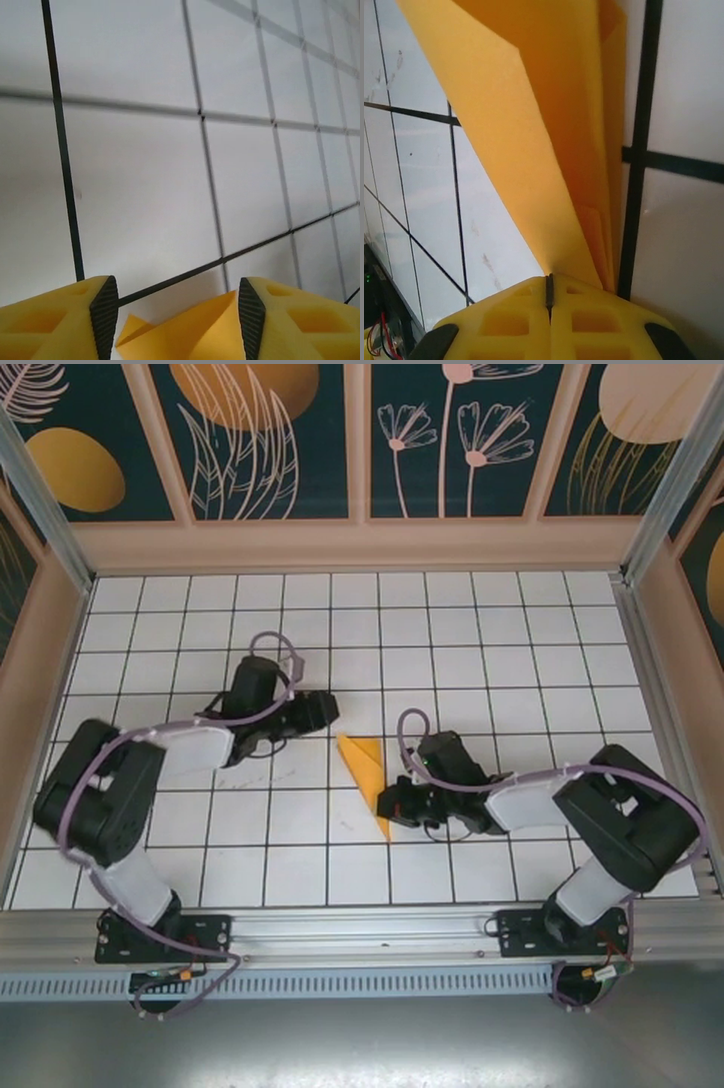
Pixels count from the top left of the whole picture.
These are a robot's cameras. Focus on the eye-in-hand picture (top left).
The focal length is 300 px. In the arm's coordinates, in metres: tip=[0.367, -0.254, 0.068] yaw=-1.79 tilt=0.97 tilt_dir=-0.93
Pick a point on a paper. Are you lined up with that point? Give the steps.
Paper: pixel (194, 333)
Spot straight below the gripper: (88, 275)
Offset right in the image ≈ 0.059 m
Offset up in the image ≈ -0.034 m
Image right, in the arm's axes = (cos(yaw), sin(yaw)) = (cos(-1.79), sin(-1.79)) = (-0.217, -0.976)
Image up, in the arm's axes = (-sin(yaw), cos(yaw)) = (0.976, -0.217)
Move = offset right × image right + offset up × image up = 0.059 × (-0.217, -0.976) + (-0.034) × (0.976, -0.217) = (-0.046, -0.050) m
New position = tip + move = (0.367, -0.254) + (-0.046, -0.050) = (0.321, -0.304) m
Distance to move = √((-0.046)² + (-0.050)²) = 0.068 m
Lined up (within 0.02 m)? 0.068 ≥ 0.02, so no
